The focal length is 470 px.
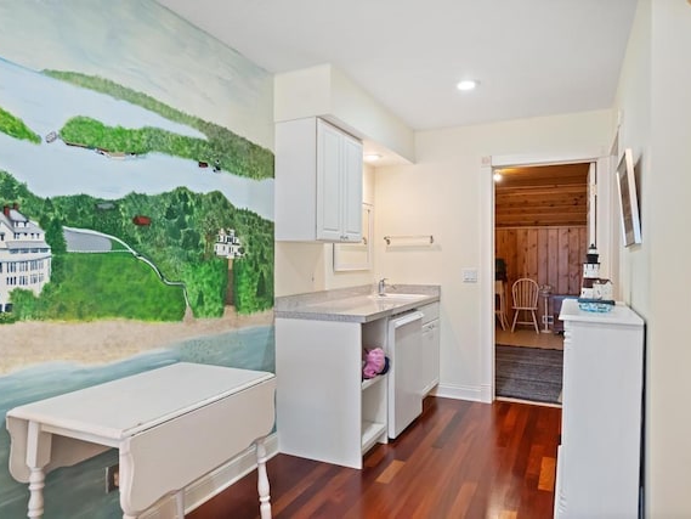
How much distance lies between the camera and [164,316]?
7.27ft

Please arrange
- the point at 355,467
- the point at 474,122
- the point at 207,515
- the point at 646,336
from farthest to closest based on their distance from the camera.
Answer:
1. the point at 474,122
2. the point at 355,467
3. the point at 207,515
4. the point at 646,336

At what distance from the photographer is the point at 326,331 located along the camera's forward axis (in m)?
2.78

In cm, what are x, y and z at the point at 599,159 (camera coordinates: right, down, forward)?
(196, -77, 359)

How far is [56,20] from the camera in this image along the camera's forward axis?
177 centimetres

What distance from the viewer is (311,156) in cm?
285

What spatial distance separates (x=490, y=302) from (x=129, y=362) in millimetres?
2860

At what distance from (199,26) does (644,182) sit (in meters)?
2.19

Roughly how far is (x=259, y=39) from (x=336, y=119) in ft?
2.13

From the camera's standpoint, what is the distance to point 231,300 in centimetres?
262

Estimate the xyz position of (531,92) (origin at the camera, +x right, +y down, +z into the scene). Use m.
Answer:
(1.29, -1.16, 3.24)

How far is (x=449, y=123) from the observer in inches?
156

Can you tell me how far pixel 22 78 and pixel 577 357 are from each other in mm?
2349

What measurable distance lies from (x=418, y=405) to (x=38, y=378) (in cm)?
254

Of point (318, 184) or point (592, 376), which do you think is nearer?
point (592, 376)

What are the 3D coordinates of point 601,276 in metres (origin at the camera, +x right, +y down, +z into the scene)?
(1.97, 0.13, 3.56)

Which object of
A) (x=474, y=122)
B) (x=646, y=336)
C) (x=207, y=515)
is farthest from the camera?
(x=474, y=122)

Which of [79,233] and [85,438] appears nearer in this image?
[85,438]

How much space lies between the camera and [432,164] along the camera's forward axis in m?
4.17

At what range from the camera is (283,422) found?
9.57ft

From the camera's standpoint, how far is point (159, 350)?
2184mm

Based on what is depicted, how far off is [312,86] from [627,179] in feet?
5.84

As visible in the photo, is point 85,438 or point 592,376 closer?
point 85,438
